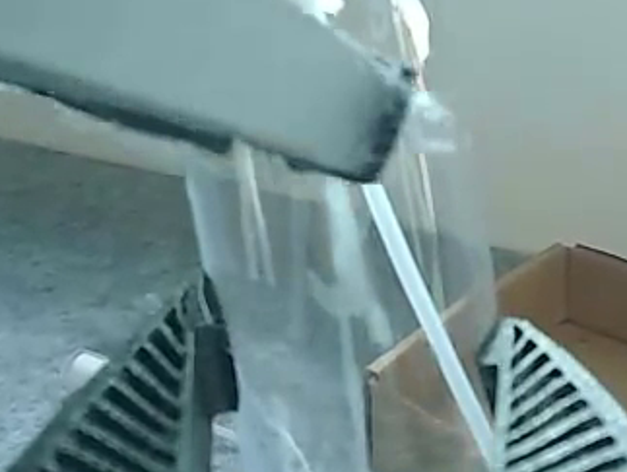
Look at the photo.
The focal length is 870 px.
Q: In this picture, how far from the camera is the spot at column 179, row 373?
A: 121 millimetres
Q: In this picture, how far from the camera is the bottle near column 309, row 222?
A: 131 millimetres
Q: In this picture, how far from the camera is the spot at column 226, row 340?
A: 131 millimetres
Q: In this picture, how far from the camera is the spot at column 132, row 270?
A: 502 millimetres
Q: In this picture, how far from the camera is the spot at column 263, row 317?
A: 133 millimetres
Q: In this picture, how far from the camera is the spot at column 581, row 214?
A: 485 millimetres
